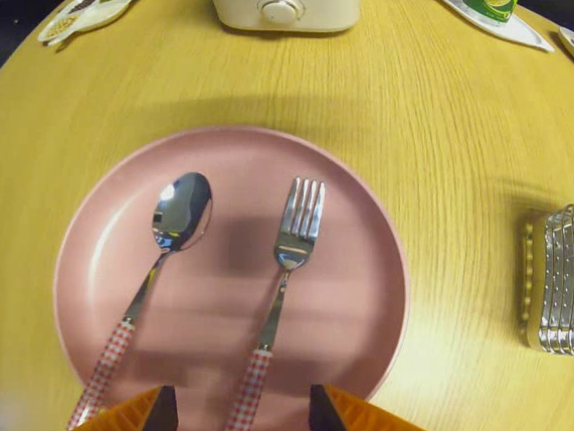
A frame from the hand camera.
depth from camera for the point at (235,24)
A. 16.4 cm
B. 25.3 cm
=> B
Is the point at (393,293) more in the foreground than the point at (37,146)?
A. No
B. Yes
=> B
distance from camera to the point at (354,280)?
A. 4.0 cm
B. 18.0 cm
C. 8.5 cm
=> B
